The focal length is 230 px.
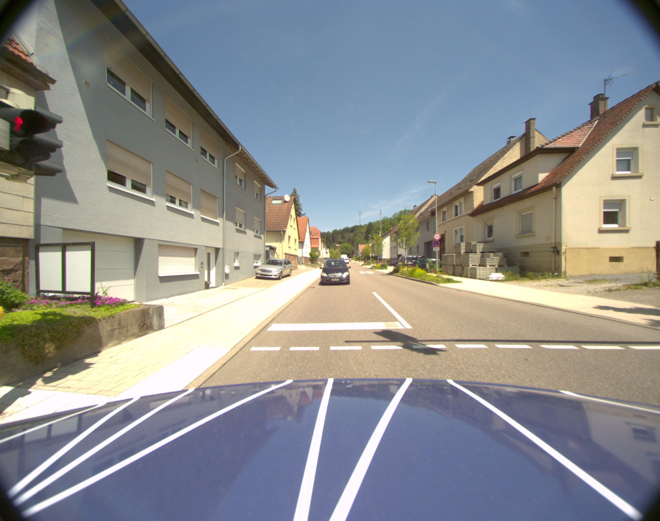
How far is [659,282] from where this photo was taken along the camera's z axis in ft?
28.0

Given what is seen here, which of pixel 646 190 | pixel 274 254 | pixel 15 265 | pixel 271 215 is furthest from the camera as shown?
pixel 271 215

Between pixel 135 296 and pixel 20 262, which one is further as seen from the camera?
pixel 135 296

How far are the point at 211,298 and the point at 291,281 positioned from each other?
752 cm

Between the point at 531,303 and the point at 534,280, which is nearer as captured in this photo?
the point at 531,303

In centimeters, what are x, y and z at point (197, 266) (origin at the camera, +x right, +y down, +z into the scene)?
(-599, 16, 1035)

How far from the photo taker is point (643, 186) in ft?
38.8

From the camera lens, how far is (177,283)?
29.8 feet

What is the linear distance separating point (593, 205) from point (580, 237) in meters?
1.73

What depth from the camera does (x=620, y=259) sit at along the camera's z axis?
39.5 ft

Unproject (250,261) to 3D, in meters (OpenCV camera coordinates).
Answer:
(-5.68, -0.13, 16.32)

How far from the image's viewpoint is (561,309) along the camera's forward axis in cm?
695

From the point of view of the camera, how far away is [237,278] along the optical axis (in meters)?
14.3

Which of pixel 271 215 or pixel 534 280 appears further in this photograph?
pixel 271 215

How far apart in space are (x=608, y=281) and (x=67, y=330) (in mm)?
18181

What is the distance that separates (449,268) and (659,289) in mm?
10422

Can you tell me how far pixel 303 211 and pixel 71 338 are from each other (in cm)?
5655

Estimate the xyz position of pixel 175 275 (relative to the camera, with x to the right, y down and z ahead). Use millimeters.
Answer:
(-6152, 477, 9123)

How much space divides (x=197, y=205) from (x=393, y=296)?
9552mm

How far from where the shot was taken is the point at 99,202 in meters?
6.18

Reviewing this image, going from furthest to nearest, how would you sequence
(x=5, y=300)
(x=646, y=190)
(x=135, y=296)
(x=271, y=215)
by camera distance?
(x=271, y=215) > (x=646, y=190) > (x=135, y=296) > (x=5, y=300)

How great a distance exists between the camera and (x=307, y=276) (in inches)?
828

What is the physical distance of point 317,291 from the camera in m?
12.2
